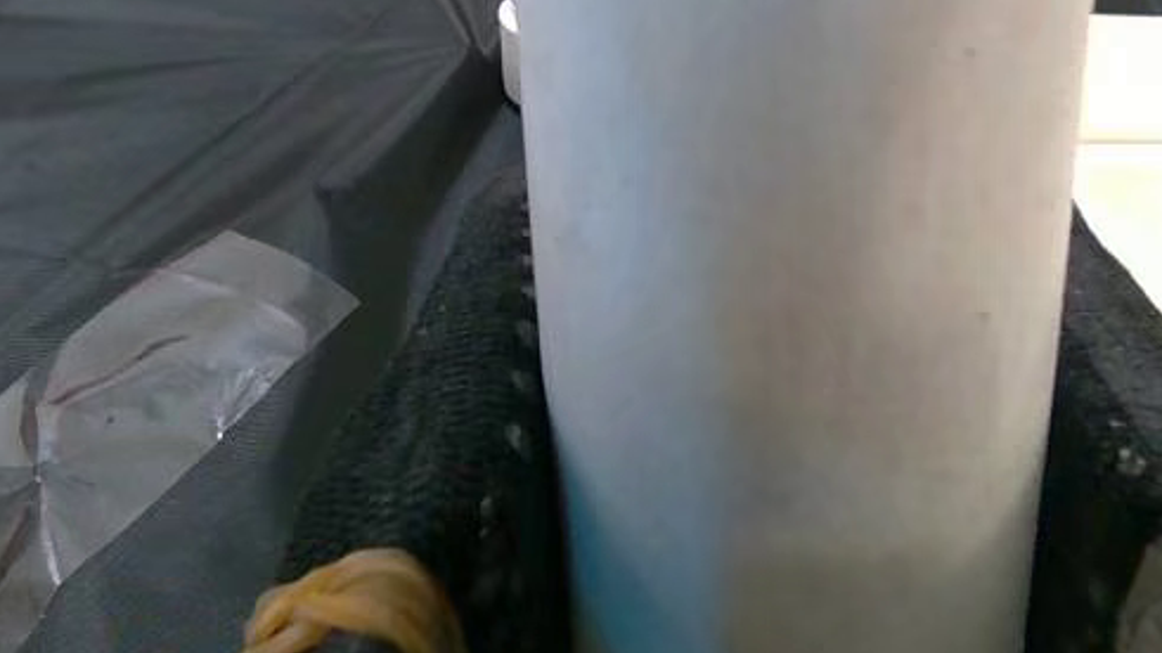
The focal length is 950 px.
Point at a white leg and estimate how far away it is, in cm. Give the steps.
Position in the image: (805, 178)
Edges: (531, 198), (1070, 198)
Size in pixels = 1070 - 531 = 539 px
True size ≈ 3.2 cm
Depth = focal length × true size / size in pixels = 950 × 3.2 / 539 = 5.6 cm
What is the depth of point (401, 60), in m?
0.35
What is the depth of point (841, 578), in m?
0.06
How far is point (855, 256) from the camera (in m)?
0.05
